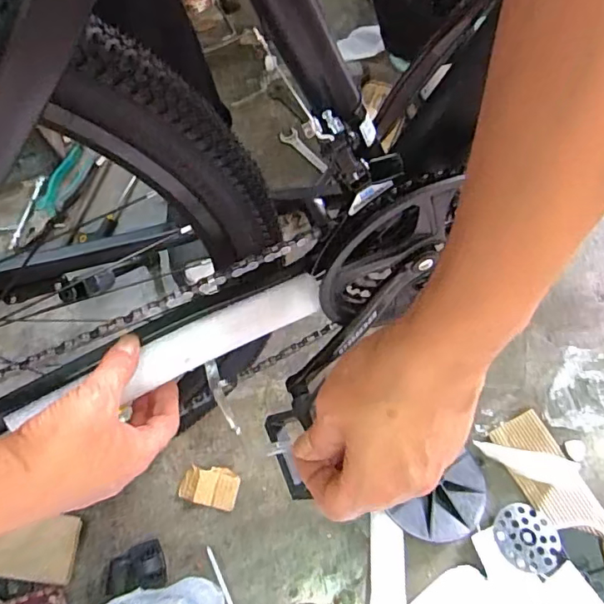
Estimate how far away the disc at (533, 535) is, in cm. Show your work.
Edges: (499, 511), (557, 568)
Real size ≈ 9.4 cm
Size in pixels = √((557 − 499)² + (568 − 511)²) = 81 px
Focal length ≈ 520 px
Distance = focal length × real size / size in pixels = 520 × 9.4 / 81 = 60.3 cm
